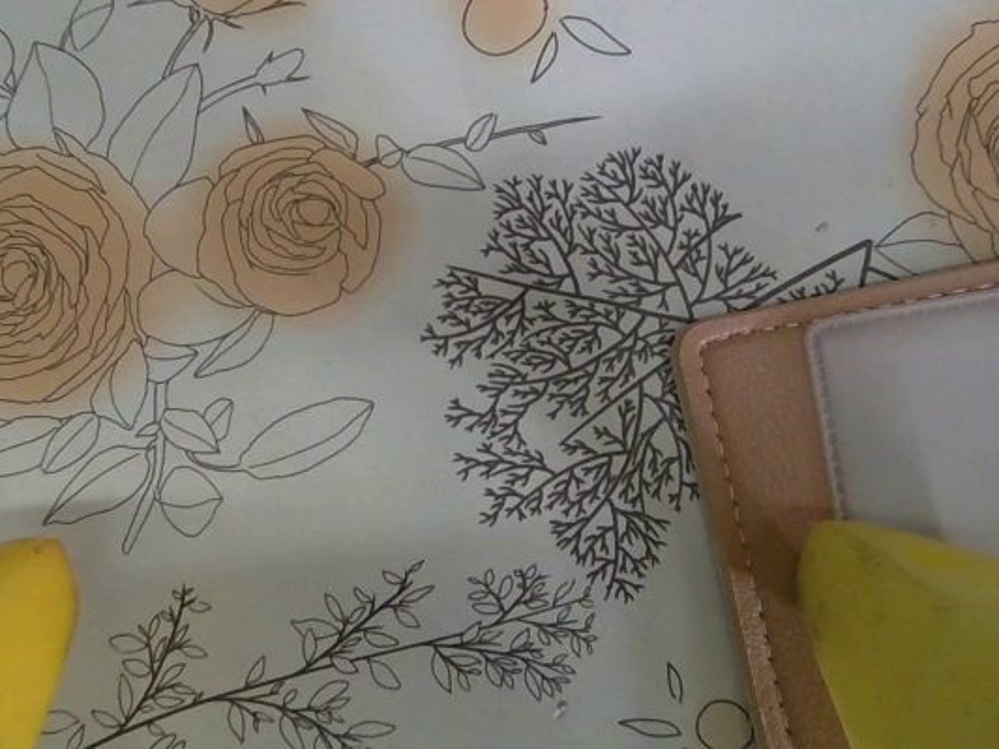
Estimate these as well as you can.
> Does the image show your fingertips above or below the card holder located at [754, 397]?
below
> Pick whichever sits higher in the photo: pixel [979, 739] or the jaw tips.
the jaw tips
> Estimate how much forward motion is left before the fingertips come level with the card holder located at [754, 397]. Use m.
approximately 0.013 metres
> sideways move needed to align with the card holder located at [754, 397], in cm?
right by 4.3 centimetres
